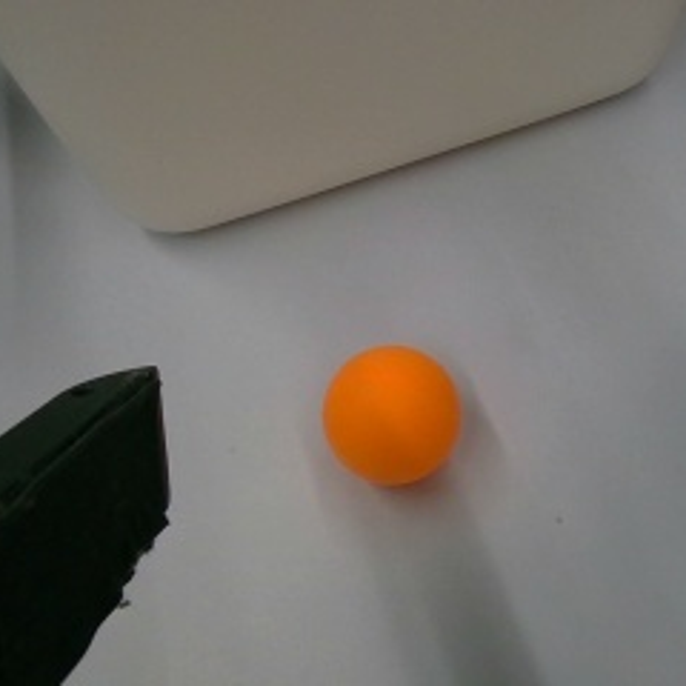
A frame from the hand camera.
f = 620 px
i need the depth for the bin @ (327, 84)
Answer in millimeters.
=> 204
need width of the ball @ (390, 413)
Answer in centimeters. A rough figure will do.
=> 4
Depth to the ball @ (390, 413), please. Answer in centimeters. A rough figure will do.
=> 17
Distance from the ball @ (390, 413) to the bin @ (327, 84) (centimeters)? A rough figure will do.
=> 11
